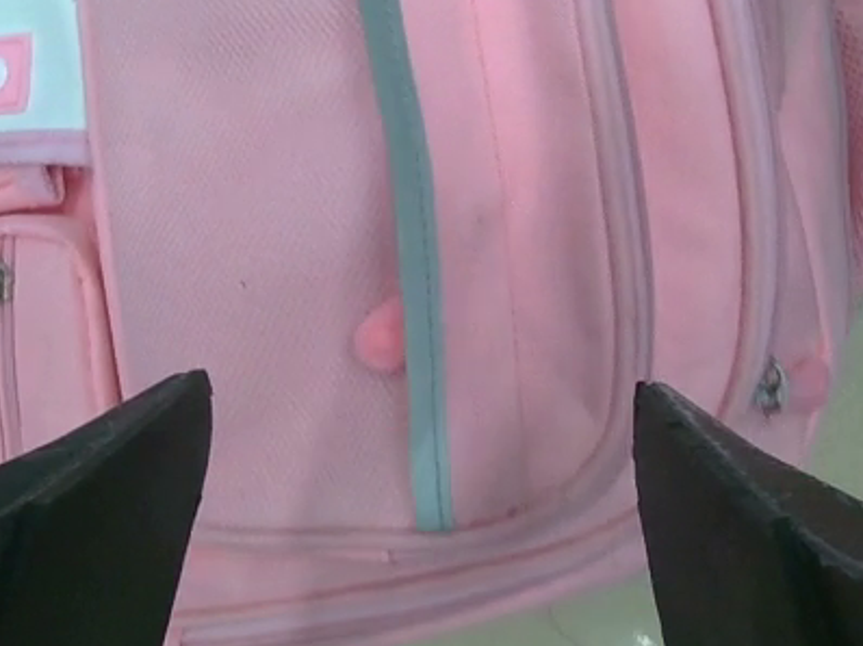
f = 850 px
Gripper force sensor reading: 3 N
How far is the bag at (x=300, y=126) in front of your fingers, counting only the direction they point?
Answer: 8.8 cm
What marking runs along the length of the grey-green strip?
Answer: A line of stitching
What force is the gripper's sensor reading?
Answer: 3 N
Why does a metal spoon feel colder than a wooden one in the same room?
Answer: Metal conducts heat away from your hand faster than wood does.
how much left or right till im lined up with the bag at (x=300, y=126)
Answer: 3.3 cm to the left
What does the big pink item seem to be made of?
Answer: It seems to be made of woven fabric.
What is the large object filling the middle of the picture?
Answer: It is a pink bag that looks like a backpack.
